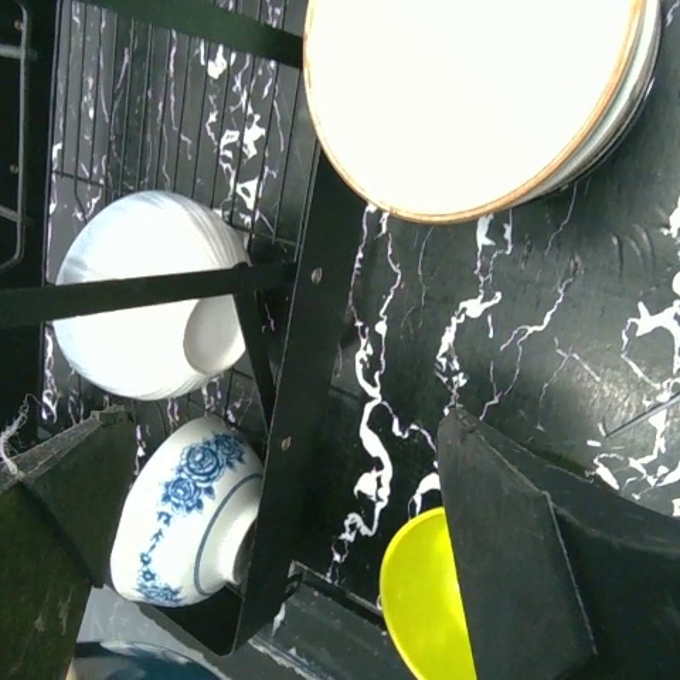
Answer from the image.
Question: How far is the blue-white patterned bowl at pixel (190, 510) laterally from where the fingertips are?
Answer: left by 5.7 cm

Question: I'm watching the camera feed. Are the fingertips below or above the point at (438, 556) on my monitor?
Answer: above

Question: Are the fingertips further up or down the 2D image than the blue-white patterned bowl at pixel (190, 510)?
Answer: up

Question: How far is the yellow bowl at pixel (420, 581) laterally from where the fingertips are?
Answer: right by 6.3 cm

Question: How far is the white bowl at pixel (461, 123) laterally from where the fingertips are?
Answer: right by 5.8 cm

